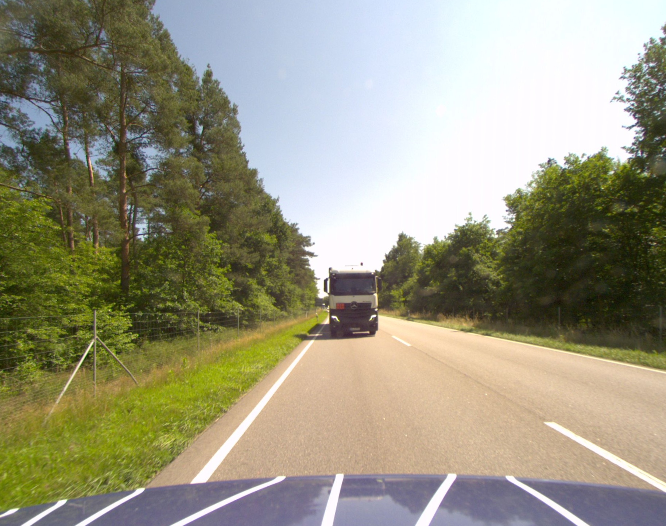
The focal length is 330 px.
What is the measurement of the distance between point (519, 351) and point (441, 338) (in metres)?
4.92

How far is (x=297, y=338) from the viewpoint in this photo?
1596 centimetres

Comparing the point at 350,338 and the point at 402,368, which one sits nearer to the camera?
the point at 402,368

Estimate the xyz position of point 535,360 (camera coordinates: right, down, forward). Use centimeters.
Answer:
(566, 272, 885)

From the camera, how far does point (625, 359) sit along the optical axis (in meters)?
8.03

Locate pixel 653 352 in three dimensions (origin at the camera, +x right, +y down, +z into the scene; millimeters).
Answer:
(9402, 2626, 9255)

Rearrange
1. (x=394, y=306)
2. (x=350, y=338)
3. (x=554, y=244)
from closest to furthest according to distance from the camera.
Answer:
(x=350, y=338) < (x=554, y=244) < (x=394, y=306)

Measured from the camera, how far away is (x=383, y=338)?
51.6ft

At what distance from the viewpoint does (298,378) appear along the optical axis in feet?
24.6

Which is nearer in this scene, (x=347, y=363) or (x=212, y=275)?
(x=347, y=363)

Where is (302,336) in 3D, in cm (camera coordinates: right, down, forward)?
(-156, 380, 1680)

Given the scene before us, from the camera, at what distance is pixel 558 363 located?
8.23 meters

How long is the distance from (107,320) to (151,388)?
889cm

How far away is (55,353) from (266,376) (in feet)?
33.5

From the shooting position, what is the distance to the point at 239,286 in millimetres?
28129

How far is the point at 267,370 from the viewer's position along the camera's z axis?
8.30 meters

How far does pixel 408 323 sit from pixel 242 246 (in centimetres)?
1496

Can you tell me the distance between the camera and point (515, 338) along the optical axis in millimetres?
13521

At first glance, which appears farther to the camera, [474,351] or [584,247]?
[584,247]

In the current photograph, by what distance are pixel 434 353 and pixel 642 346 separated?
637 cm

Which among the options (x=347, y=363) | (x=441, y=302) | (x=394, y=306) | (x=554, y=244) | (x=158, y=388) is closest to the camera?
(x=158, y=388)

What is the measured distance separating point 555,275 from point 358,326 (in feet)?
40.6

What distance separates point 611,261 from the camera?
1863 centimetres
